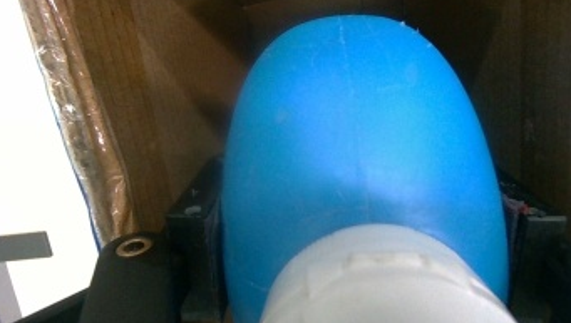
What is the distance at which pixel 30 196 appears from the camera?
0.921ft

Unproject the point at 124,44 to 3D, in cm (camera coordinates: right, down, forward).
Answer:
(-3.7, -2.7, 8.5)

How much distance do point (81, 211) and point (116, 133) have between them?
236 millimetres

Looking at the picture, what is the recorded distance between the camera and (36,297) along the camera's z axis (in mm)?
302

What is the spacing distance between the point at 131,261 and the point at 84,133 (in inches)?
1.04

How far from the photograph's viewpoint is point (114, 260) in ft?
0.21

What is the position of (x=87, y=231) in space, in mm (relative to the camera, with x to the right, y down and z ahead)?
(-147, 52, 283)

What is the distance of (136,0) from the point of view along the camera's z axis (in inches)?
3.63

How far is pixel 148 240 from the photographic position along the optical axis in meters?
0.07

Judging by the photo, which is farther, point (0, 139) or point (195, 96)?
point (0, 139)

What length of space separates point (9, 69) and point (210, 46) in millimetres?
199

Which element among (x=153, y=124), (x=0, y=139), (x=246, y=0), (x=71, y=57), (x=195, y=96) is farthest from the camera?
(x=0, y=139)

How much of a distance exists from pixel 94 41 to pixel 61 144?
0.744 ft

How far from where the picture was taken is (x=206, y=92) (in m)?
0.12

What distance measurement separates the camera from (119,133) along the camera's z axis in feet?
0.26

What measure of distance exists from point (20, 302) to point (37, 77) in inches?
7.09

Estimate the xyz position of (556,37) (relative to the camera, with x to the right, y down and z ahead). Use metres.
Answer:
(0.060, -0.027, 0.074)

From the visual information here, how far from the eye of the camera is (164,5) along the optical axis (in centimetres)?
10.7

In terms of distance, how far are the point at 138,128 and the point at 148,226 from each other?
2.6 centimetres

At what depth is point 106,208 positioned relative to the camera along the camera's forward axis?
3.00 inches

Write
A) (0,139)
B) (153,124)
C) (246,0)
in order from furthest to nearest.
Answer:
(0,139)
(246,0)
(153,124)

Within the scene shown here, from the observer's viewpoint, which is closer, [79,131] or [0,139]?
[79,131]
